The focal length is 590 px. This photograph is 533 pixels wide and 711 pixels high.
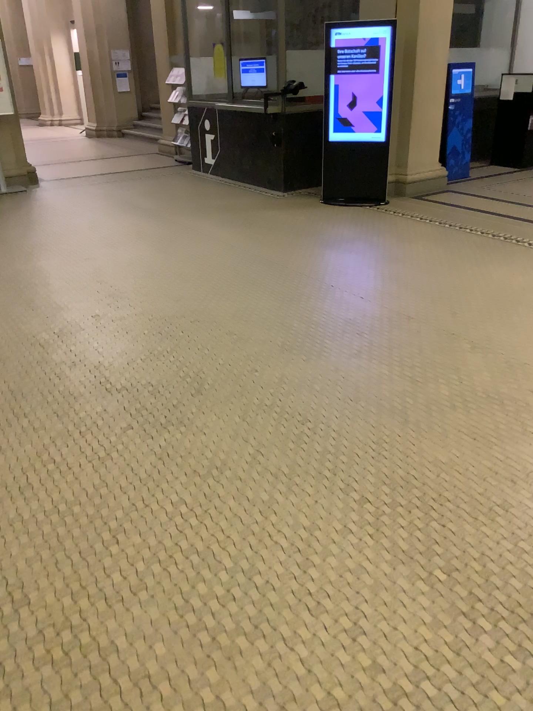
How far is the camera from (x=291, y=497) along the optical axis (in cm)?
219

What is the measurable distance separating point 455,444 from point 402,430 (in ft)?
0.75

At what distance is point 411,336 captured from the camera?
11.4ft

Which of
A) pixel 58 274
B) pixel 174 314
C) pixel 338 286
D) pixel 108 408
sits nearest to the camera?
pixel 108 408

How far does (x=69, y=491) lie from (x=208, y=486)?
0.53 meters

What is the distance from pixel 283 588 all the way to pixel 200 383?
1.39m

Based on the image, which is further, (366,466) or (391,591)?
(366,466)

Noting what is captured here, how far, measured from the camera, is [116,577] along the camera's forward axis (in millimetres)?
1857

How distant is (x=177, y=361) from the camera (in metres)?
3.24

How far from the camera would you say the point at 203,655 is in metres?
1.60

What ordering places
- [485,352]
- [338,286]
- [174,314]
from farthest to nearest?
[338,286], [174,314], [485,352]

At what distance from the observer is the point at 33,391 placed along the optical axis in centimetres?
296

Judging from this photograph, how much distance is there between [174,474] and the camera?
2.33 m

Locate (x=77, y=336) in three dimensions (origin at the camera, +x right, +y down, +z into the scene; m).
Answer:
(-1.14, -0.07, 3.58)

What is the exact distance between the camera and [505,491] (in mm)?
2184

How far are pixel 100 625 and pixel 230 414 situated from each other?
1.19 metres

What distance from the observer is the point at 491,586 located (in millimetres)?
1792

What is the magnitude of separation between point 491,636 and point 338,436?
3.47 ft

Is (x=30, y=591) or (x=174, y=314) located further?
(x=174, y=314)

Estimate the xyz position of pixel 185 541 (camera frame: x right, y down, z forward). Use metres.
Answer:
(-0.27, 0.66, 1.99)

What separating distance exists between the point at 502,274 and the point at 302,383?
227cm

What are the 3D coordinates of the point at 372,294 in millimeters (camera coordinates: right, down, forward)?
(744, -372, 4109)

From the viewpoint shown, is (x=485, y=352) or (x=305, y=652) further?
(x=485, y=352)
